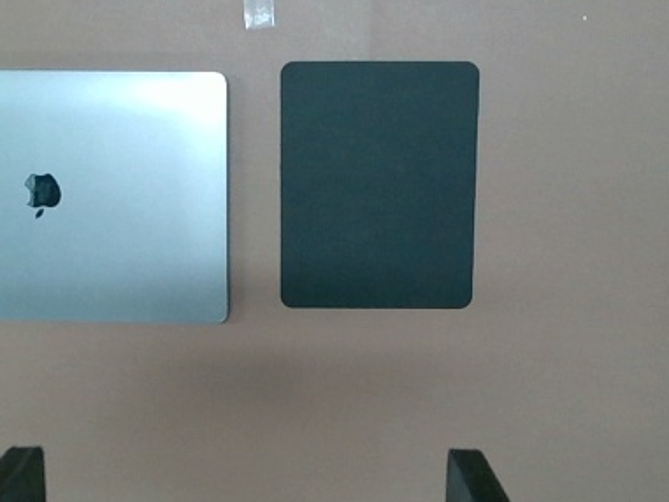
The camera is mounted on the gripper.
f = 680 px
**Distance, point (x=369, y=211) to point (x=90, y=427)?
a: 12.3 inches
b: 17.8 inches**
a: 12.3 inches

**How much distance separates the camera from point (x=278, y=183)?
a: 33.5 inches
b: 22.3 inches
c: 14.9 inches**
b: 22.3 inches

**How far is point (x=90, y=427) from me, looking through this camera?
a: 11.9 inches
b: 23.7 inches**
b: 23.7 inches

**Range to point (x=467, y=225)?
a: 39.0 inches
b: 22.8 inches**
b: 22.8 inches

**depth from camera for point (x=369, y=211)
a: 10.6 inches
b: 22.6 inches
c: 5.0 inches**
b: 22.6 inches

**Estimate how far from the lens point (x=634, y=86) is.
a: 22.3 inches
b: 39.9 inches
c: 128.5 inches
d: 71.6 inches**
a: 22.3 inches

**distance from camera to point (x=585, y=148)?
a: 46.7 inches
b: 22.6 inches
c: 10.9 inches
d: 5.3 inches**
b: 22.6 inches

